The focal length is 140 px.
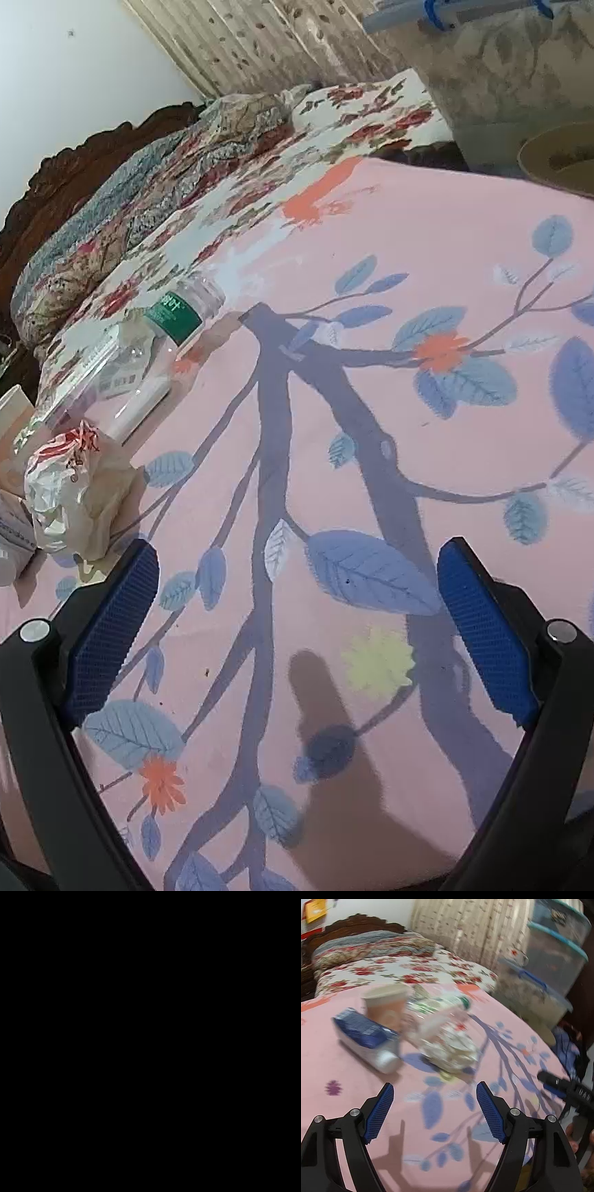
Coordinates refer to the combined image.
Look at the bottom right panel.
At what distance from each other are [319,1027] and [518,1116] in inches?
14.09

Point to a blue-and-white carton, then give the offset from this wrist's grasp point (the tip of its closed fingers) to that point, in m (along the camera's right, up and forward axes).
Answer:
(365, 1034), offset (-0.097, 0.055, 0.030)

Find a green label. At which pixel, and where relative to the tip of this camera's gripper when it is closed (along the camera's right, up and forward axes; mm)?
[439,1004], offset (-2, 112, 111)

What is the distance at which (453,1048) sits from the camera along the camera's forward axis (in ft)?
0.631

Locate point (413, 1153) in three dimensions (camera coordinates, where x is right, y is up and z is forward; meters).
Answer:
(-0.037, -0.124, 0.120)

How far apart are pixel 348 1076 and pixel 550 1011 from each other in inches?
31.08

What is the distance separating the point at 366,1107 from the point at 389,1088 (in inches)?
1.15

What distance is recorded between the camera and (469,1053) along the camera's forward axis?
0.196m

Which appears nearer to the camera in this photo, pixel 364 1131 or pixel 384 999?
pixel 364 1131

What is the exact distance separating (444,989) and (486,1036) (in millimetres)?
274

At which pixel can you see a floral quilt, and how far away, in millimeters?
(404, 966), 885 millimeters

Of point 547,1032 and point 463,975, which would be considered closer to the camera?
point 547,1032

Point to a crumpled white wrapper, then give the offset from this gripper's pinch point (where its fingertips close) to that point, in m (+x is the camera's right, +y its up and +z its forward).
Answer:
[451,1050], offset (0.016, 0.033, 0.064)

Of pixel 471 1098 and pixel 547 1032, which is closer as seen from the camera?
pixel 471 1098

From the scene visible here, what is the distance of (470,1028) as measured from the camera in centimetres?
32.8

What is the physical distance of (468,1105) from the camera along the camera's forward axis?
0.187 meters

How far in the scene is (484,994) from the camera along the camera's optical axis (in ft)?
1.847

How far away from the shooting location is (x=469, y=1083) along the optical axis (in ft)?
0.702

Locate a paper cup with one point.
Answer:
(385, 1007)

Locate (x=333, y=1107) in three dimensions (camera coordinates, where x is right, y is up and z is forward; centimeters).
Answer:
(-14.7, -8.1, 12.0)

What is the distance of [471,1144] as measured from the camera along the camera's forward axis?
0.475 ft

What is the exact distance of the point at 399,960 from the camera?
1018mm

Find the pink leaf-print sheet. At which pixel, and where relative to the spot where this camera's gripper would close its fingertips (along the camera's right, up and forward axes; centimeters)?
(327, 1061), offset (-18.5, 1.5, 3.2)
